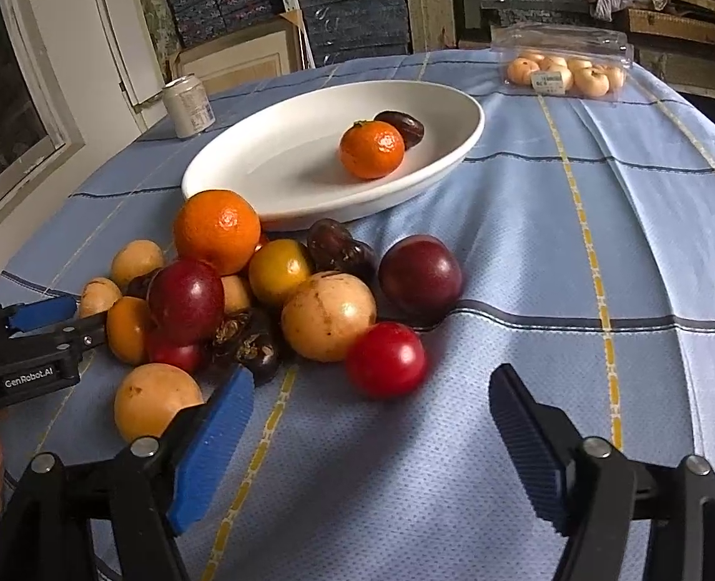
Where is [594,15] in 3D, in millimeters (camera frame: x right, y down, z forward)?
(736, -850, 794)

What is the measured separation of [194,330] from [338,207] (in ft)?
0.33

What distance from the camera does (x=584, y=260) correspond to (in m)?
0.19

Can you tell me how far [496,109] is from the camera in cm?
34.8

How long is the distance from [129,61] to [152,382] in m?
1.67

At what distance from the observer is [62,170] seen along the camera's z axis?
104.7cm

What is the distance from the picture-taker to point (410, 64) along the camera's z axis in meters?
0.52

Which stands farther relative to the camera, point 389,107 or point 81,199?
point 81,199

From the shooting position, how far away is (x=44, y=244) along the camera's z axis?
37.7cm

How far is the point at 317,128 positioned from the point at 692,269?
0.36 metres

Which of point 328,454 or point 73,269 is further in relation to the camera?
point 73,269

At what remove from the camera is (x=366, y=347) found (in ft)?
0.51

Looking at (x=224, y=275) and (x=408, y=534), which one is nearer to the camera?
(x=408, y=534)

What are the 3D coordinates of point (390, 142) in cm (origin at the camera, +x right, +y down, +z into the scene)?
(2.3, -10.2, 25.2)

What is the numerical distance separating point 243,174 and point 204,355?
0.21m

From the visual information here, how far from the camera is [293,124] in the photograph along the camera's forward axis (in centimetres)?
38.0

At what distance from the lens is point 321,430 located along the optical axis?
15.8 centimetres
